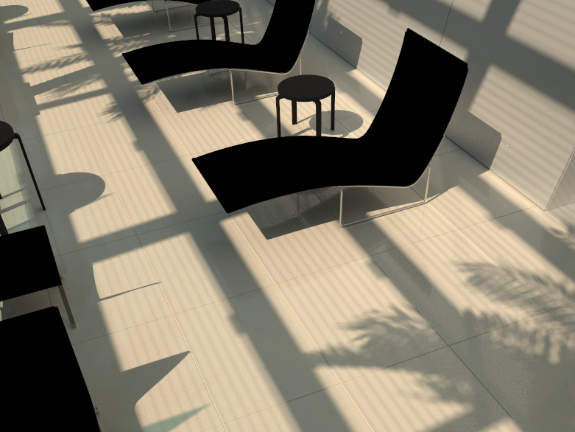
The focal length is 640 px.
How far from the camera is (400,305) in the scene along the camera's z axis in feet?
15.4

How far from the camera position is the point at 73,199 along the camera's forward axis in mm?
6105

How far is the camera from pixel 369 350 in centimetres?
432

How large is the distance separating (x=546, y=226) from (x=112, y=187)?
12.8 feet

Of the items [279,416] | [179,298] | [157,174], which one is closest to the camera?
[279,416]

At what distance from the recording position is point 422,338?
14.4 feet

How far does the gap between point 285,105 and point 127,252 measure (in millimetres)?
2949

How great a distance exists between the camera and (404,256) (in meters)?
5.19

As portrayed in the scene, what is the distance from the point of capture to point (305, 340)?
4.43 meters

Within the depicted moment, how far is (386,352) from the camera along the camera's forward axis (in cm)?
431

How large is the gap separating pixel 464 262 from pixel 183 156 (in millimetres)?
3056

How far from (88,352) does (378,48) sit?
5.07 metres

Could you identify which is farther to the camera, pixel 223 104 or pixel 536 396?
pixel 223 104

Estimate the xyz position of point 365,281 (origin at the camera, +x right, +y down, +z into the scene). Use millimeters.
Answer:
(600, 495, 4951)

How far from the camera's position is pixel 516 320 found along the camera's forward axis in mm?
4525

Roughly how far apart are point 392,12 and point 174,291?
432cm

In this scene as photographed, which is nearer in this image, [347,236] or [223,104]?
[347,236]

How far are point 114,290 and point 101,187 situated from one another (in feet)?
5.23

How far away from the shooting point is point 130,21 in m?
10.1

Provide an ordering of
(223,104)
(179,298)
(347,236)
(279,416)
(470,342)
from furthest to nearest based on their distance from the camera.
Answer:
1. (223,104)
2. (347,236)
3. (179,298)
4. (470,342)
5. (279,416)

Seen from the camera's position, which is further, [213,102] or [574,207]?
[213,102]

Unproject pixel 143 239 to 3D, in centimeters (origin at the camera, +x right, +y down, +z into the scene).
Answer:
(-122, 20, 553)

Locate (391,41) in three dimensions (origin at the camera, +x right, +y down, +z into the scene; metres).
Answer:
(1.14, -1.86, 7.65)
